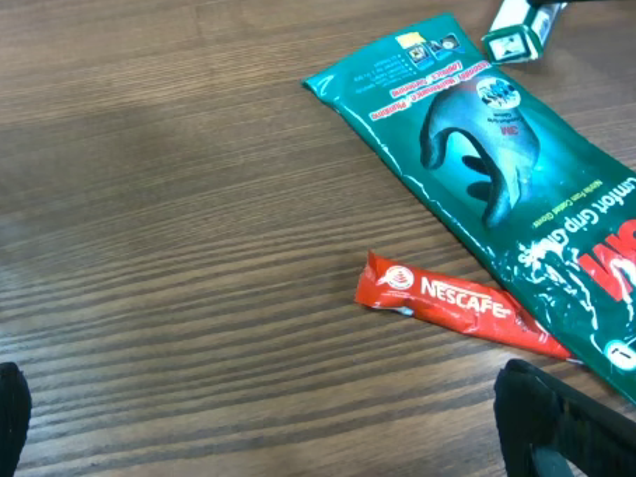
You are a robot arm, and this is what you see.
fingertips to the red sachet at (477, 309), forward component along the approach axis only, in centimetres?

12.9 centimetres.

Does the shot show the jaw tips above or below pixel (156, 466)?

In the shot, the jaw tips are above pixel (156, 466).

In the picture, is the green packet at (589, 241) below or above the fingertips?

In the picture, the green packet at (589, 241) is above the fingertips.

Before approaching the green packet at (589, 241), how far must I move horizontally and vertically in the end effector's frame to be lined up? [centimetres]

The gripper should go 18.9 centimetres right and 5.1 centimetres down.

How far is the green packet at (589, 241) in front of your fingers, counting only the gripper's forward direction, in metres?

That'd be 0.162 metres.

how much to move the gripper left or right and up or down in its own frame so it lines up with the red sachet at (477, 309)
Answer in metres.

To center the red sachet at (477, 309) on the tool axis, the gripper moves 0.115 metres right and 0.076 metres down.

